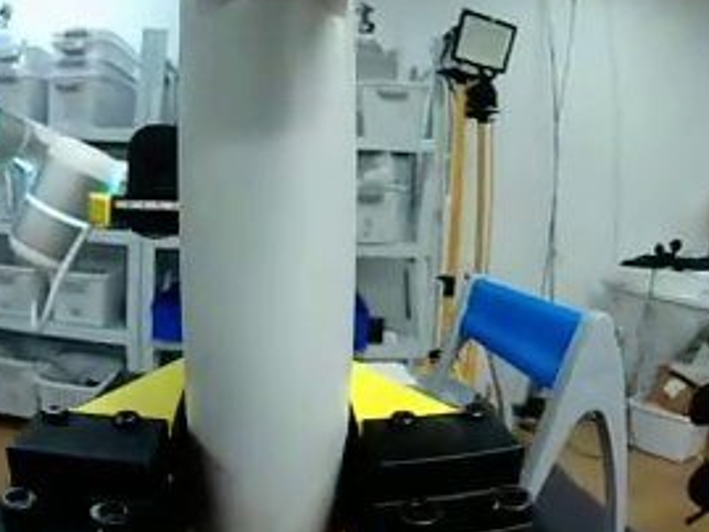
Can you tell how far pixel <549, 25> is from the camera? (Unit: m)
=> About 2.785m.
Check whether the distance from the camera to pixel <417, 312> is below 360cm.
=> Yes.
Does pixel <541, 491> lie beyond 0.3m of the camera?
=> Yes.
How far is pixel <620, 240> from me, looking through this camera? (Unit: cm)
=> About 296.1cm.
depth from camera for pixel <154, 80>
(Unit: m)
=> About 2.023m.
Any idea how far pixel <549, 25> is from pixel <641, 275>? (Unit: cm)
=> About 145.4cm.
